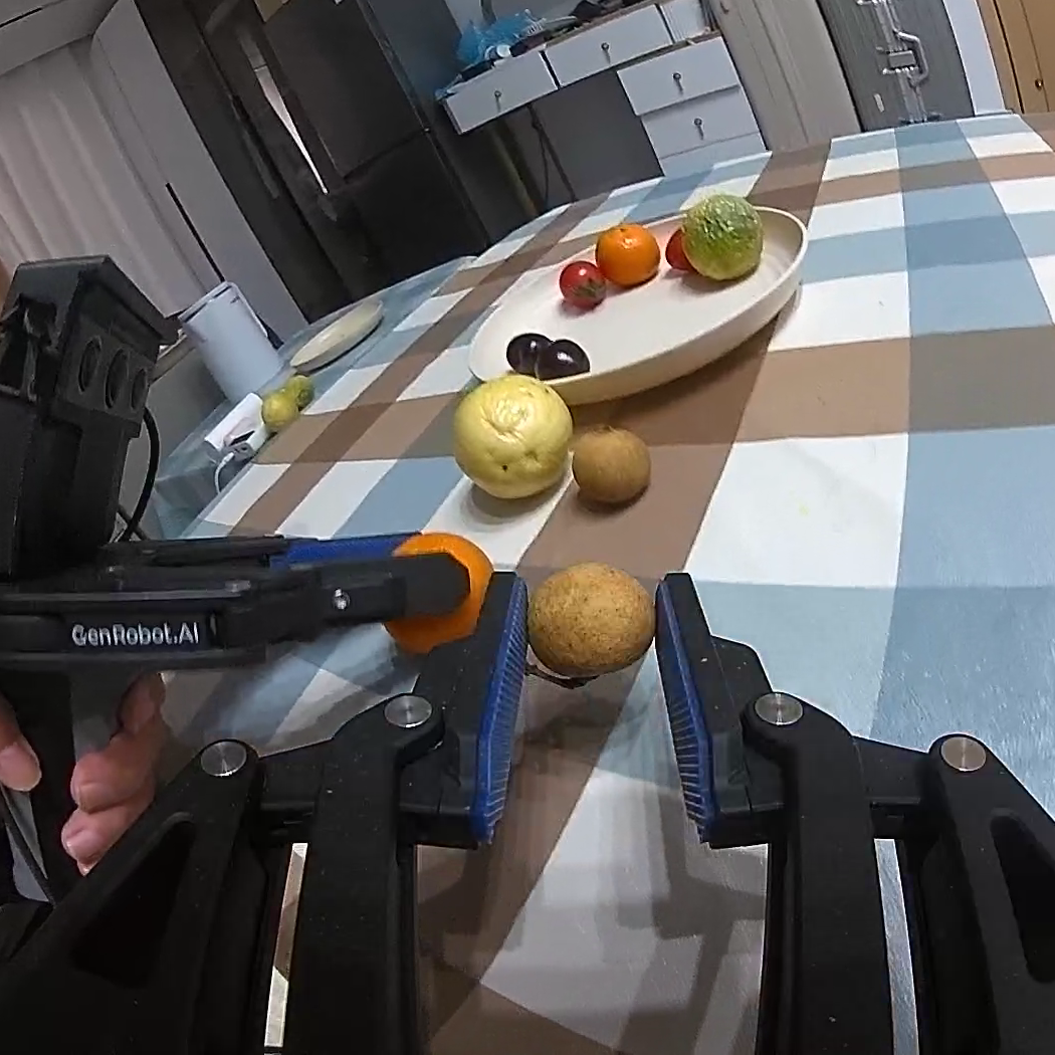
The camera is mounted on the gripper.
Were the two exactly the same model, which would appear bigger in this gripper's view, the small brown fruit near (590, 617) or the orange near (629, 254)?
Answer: the small brown fruit
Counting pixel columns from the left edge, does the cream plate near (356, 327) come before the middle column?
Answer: yes
